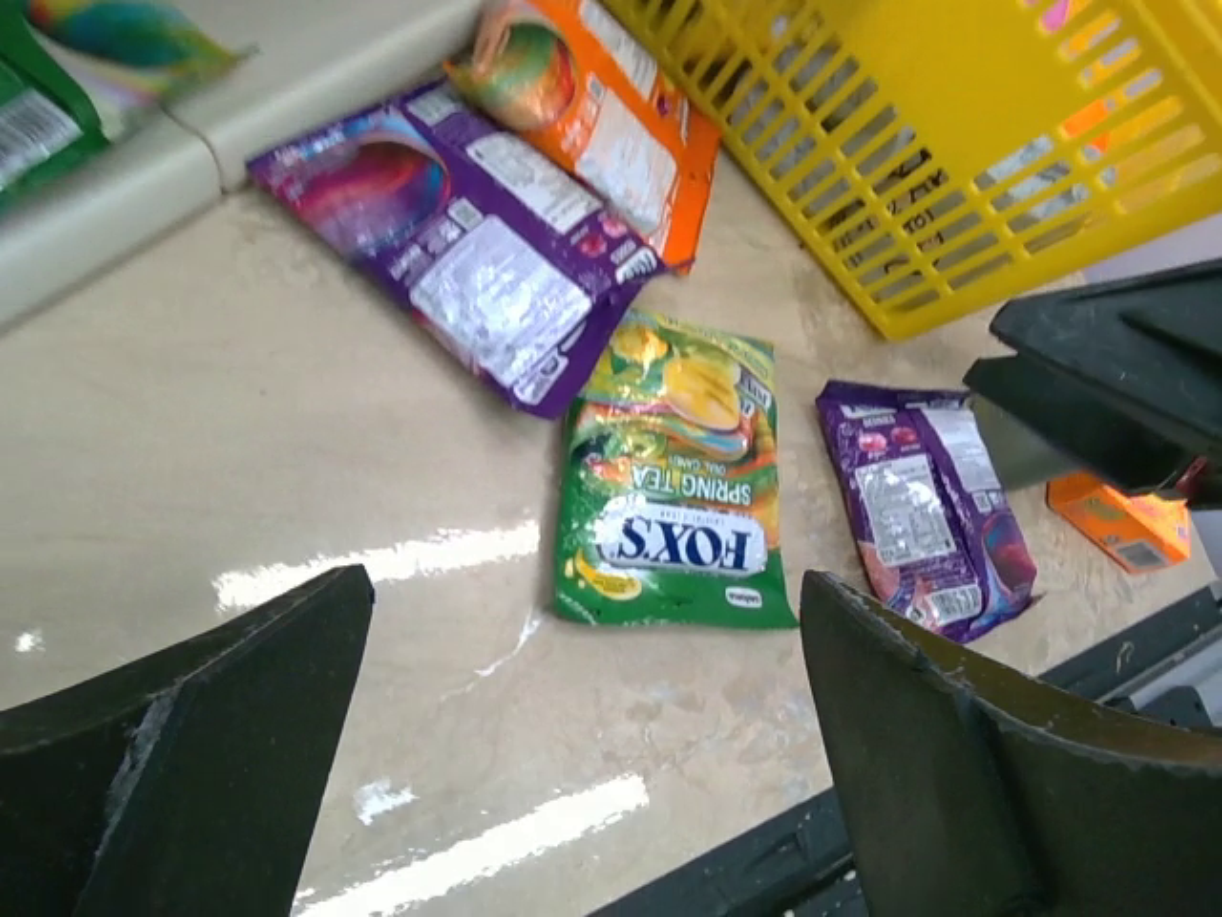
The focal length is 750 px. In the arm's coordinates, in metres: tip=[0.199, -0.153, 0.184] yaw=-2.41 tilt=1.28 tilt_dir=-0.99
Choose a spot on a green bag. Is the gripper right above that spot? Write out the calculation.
Green bag: pixel (673, 478)
Going straight down, the gripper lands at: (395, 680)
Error right in the image ≈ 0.112 m
Error up in the image ≈ 0.097 m
Image right, in the arm's axes = (cos(yaw), sin(yaw)) = (cos(-2.41), sin(-2.41)) = (-0.744, -0.668)
Image up, in the arm's axes = (-sin(yaw), cos(yaw)) = (0.668, -0.744)
Move = error right × image right + error up × image up = 0.112 × (-0.744, -0.668) + 0.097 × (0.668, -0.744) = (-0.019, -0.147) m
Goal = tip + move = (0.199, -0.153) + (-0.019, -0.147) = (0.180, -0.300) m
Distance to move = √((-0.019)² + (-0.147)²) = 0.148 m
Lined up (within 0.02 m)? 0.148 ≥ 0.02, so no
